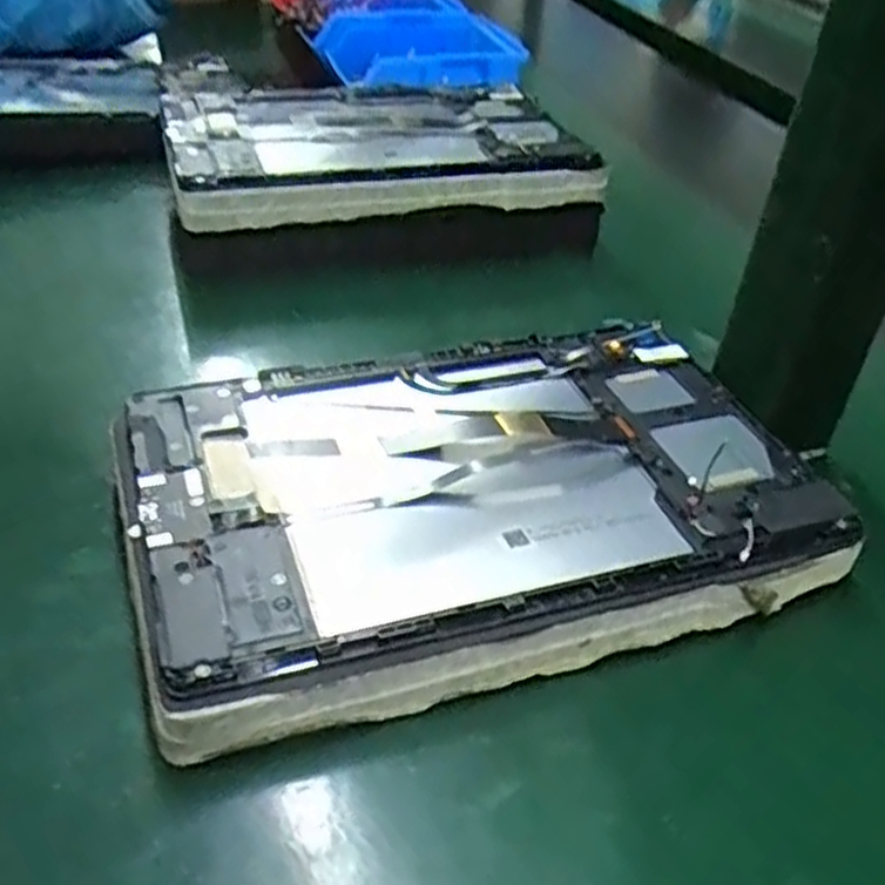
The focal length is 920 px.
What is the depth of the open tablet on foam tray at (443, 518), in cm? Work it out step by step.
Opposite edges: (134, 632), (855, 509)
Real size: about 27.7 cm
Apparent size = sqrt((855 - 134)^2 + (632 - 509)^2) = 731 px
Depth = focal length * real size / apparent size = 920 * 27.7 / 731 = 34.9 cm
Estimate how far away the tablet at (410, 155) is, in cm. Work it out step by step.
Opposite edges: (171, 187), (600, 155)
Real size: about 26.8 cm
Apparent size = sqrt((600 - 171)^2 + (187 - 155)^2) = 430 px
Depth = focal length * real size / apparent size = 920 * 26.8 / 430 = 57.3 cm
